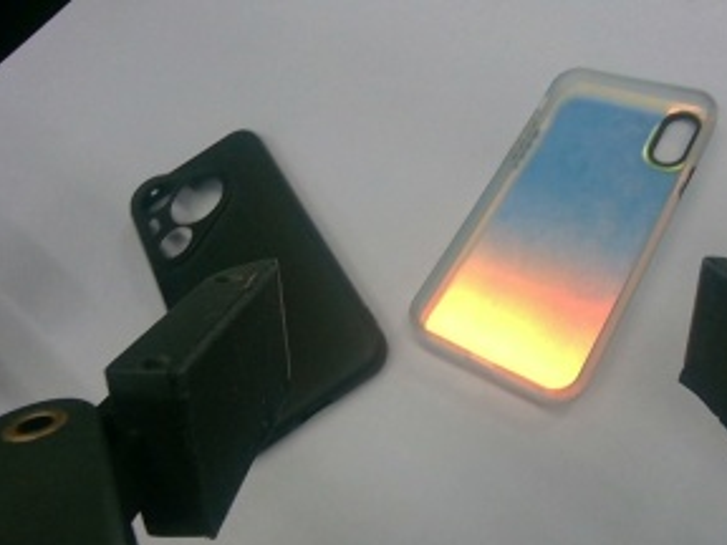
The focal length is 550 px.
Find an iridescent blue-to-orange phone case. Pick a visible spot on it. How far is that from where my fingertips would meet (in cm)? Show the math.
Where the fingertips would meet: at (491, 334), depth: about 11.2 cm
Iridescent blue-to-orange phone case: at (564, 233), depth: about 22.6 cm
Forward = object depth - fingertip depth = 22.6 - 11.2 = 11.4 cm
Right of the fingertips: about 3.9 cm
Down from the fingertips: about -3.5 cm
Total distance = sqrt(forward^2 + right^2 + down^2) = sqrt(11.4^2 + 3.9^2 + (-3.5)^2) = 12.5 cm
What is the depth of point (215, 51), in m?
0.345
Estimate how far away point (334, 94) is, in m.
0.301
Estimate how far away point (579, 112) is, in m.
0.254
